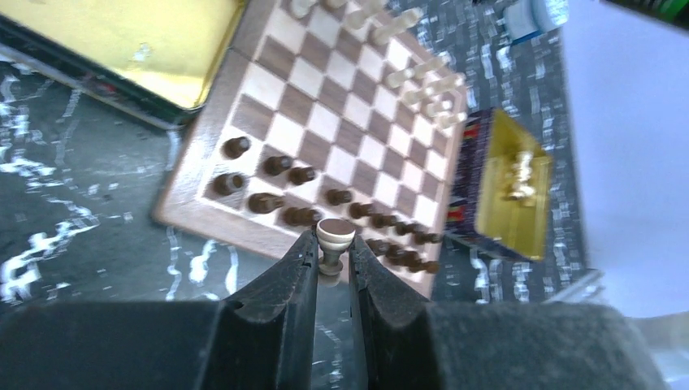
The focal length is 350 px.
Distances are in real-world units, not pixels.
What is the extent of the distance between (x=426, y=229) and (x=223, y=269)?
0.222 metres

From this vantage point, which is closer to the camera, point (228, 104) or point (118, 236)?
point (118, 236)

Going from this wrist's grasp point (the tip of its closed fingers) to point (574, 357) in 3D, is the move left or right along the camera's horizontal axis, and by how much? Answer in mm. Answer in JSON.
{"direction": "right", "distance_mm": 23}

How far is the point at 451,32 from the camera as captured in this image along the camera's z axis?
489 millimetres

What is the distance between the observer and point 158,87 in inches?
10.26

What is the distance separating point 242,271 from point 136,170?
0.113m

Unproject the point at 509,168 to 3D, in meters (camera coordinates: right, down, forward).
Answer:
(0.268, -0.047, 0.549)

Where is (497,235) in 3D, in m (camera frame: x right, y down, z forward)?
(0.237, 0.055, 0.520)

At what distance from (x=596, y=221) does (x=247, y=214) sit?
749mm

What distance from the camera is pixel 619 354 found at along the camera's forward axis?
30 mm

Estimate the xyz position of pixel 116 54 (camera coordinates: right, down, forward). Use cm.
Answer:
(-15.7, -10.2, 24.7)

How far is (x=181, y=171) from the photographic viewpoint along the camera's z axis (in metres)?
0.248

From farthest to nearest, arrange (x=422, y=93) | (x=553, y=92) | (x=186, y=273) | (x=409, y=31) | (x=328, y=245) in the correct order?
(x=553, y=92) > (x=409, y=31) > (x=422, y=93) > (x=186, y=273) > (x=328, y=245)

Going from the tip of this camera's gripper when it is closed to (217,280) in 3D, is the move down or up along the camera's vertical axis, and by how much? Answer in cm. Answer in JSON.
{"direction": "down", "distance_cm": 4.9}

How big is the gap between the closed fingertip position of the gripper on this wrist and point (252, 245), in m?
0.144

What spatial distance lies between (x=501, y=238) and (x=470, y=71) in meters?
0.250

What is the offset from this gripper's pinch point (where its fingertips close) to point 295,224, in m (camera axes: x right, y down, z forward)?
(-0.033, 0.004, 0.142)

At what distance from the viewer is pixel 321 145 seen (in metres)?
0.318

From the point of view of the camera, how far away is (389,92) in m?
0.374

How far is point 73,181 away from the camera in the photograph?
0.759ft

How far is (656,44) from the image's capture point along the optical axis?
2.014ft

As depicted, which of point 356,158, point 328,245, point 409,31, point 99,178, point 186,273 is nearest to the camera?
point 328,245

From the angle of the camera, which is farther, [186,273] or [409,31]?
[409,31]

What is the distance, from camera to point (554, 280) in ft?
2.052

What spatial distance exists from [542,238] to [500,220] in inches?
2.40

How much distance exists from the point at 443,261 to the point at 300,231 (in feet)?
0.745
